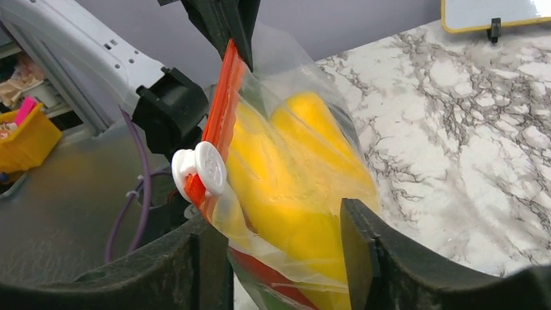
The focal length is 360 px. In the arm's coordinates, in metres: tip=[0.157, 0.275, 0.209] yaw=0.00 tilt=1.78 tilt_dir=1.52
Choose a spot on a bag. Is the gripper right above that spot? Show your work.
Bag: pixel (296, 166)
Where the gripper would land: (289, 212)
Gap right in the image ~ 0.004 m
Gap up in the image ~ 0.028 m
Image right, in the arm's axes = (cos(yaw), sin(yaw)) = (cos(0.00), sin(0.00)) = (1.000, 0.000)
Image up, in the arm's axes = (-sin(yaw), cos(yaw)) = (0.000, 1.000)
Move = gap right * image right + gap up * image up = 0.004 * (1.000, 0.000) + 0.028 * (0.000, 1.000) = (0.004, 0.028) m
Goal = tip + move = (0.157, 0.275) + (0.004, 0.028) = (0.161, 0.303) m
Distance to move = sqrt(0.004**2 + 0.028**2) = 0.028 m
Lined up (within 0.02 m)? 0.028 >= 0.02, so no
